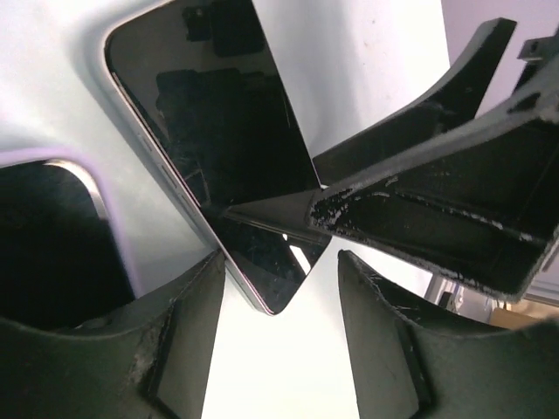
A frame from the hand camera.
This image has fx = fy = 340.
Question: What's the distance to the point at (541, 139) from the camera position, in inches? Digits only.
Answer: 4.2

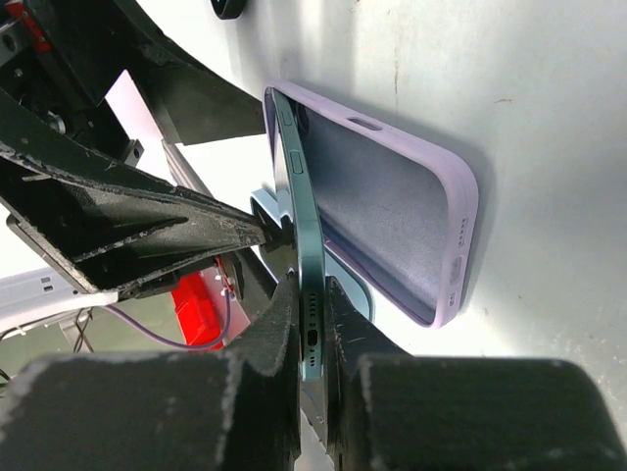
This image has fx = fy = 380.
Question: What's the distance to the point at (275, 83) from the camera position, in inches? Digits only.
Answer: 7.8

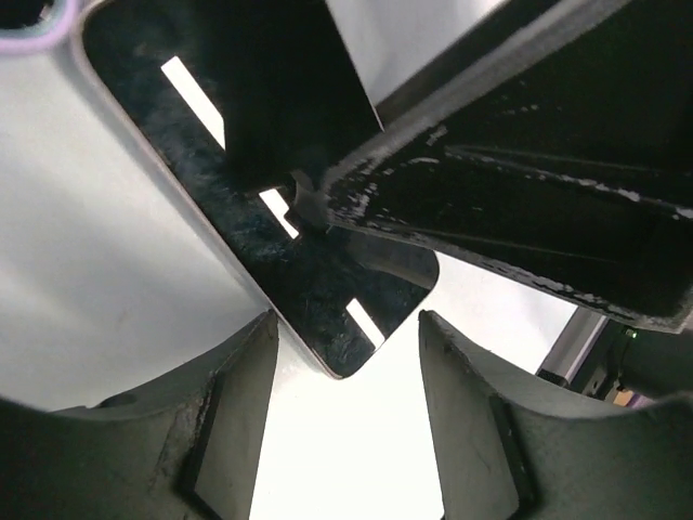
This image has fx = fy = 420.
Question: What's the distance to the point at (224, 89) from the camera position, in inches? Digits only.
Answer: 4.8

